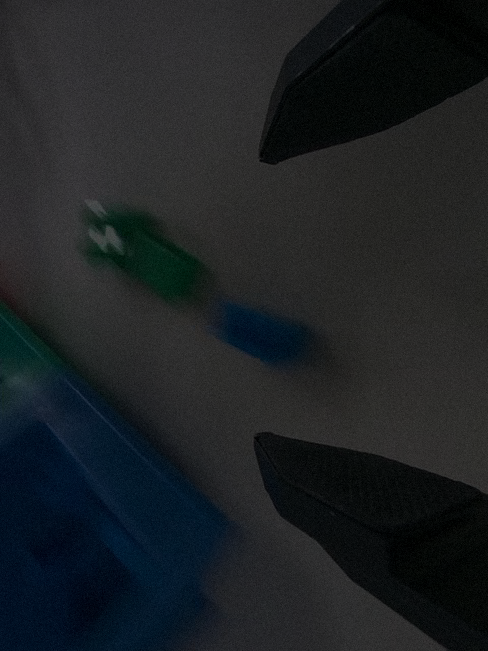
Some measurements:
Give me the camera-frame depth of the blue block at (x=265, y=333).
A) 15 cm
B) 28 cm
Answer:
A) 15 cm
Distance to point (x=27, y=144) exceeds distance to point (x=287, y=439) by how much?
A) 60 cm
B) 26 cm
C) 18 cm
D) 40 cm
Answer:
C) 18 cm
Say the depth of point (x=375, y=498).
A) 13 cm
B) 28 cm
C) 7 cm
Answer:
C) 7 cm
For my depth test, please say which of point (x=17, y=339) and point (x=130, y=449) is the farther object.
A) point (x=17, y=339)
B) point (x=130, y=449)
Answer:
A) point (x=17, y=339)
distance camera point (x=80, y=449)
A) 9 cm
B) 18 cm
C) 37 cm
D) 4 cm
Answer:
B) 18 cm
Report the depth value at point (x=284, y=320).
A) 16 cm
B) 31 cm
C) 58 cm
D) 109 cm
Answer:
A) 16 cm
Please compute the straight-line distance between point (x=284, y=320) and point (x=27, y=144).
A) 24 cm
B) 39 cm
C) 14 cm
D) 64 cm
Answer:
A) 24 cm
